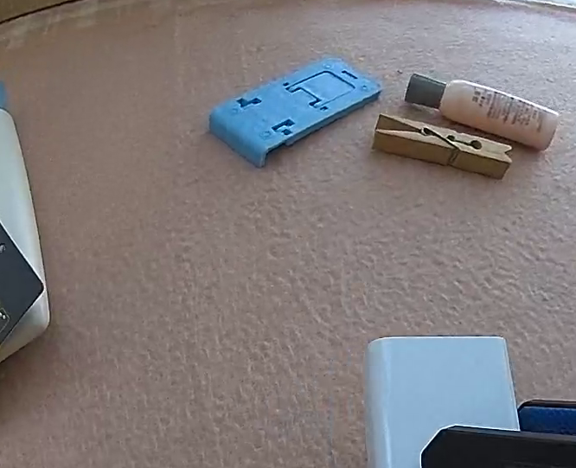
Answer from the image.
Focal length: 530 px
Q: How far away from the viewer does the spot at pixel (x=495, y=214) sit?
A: ~20.9 cm
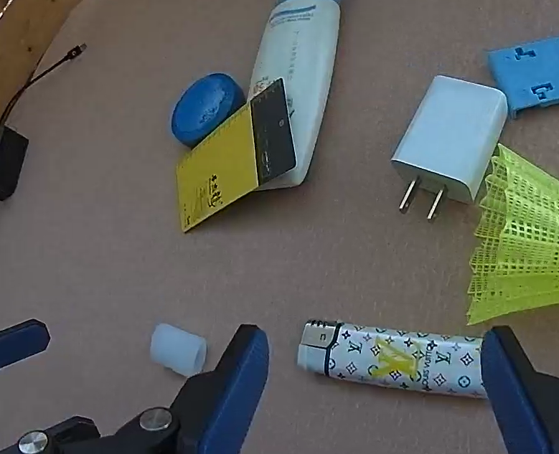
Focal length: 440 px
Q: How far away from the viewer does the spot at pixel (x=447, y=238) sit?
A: ~17.6 cm
